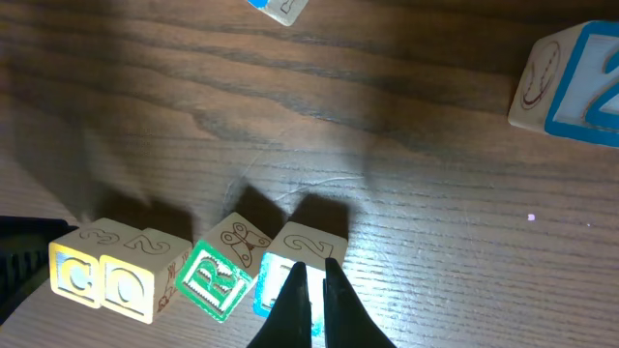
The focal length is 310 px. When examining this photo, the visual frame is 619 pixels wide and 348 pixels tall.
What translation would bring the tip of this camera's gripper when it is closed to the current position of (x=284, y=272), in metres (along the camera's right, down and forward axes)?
(-0.008, 0.003, 0.023)

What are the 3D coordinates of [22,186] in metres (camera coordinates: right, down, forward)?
(-0.171, 0.008, 0.187)

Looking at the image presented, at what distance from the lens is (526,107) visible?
0.326 feet

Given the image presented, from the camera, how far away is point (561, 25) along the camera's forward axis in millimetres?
104

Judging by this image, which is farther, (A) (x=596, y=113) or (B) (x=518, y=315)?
(B) (x=518, y=315)

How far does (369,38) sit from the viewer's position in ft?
0.394

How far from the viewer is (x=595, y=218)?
115 mm

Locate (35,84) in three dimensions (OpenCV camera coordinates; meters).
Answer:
(-0.145, -0.047, 0.166)

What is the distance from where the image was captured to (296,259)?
11.8 centimetres

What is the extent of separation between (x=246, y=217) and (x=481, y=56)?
120mm

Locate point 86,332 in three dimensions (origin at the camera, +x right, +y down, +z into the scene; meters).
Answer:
(-0.146, 0.106, 0.206)

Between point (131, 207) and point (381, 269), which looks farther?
point (131, 207)

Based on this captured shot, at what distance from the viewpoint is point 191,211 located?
16.0 cm

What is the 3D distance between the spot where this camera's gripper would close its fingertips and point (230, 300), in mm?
50

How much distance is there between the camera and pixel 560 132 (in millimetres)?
86

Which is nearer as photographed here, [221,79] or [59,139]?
[221,79]

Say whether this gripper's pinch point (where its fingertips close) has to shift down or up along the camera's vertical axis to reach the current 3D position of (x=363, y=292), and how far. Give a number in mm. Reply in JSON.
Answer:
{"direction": "down", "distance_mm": 21}

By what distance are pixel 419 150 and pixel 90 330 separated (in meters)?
0.232

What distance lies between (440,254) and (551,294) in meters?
0.045

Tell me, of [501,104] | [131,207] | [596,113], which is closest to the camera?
[596,113]

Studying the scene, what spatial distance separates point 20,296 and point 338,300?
0.536 ft

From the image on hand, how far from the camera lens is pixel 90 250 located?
0.146 m

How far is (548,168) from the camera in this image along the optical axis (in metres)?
0.115

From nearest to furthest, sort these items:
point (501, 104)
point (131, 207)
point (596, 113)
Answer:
point (596, 113) < point (501, 104) < point (131, 207)

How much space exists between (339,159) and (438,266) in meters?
0.063

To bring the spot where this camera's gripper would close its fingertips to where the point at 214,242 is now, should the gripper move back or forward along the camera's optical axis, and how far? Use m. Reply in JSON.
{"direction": "forward", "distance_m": 0.033}

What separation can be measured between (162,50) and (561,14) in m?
0.156
